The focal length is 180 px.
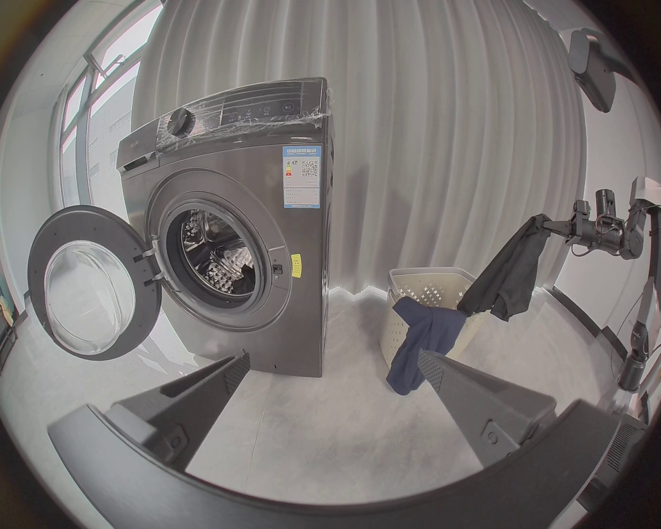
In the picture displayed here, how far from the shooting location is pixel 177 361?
572 millimetres

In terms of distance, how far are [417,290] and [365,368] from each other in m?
0.386

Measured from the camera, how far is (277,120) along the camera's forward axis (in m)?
0.240

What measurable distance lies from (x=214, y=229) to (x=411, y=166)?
936 mm

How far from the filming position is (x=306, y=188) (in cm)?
30.4

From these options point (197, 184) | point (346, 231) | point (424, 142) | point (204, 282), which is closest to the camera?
point (197, 184)

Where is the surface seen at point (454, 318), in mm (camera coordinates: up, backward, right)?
(-148, -422, 343)

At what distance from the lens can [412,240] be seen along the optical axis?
0.898 meters

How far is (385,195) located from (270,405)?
3.419 ft

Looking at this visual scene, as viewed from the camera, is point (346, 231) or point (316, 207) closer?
point (316, 207)

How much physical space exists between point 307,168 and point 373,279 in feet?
2.991

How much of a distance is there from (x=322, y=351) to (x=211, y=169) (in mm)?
558

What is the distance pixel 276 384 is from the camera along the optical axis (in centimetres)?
57.4

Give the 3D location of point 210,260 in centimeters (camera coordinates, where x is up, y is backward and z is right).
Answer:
(1.7, -70.0, -52.6)

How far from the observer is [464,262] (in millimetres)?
973

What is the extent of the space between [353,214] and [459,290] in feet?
2.020

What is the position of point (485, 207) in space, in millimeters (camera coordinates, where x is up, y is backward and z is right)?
(332, -815, 909)

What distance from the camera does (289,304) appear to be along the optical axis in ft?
1.404

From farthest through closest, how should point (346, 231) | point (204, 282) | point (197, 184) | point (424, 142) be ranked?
1. point (346, 231)
2. point (424, 142)
3. point (204, 282)
4. point (197, 184)

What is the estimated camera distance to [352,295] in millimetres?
1085

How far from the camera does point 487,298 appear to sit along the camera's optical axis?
392 mm

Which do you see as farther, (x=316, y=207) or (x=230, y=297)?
(x=230, y=297)
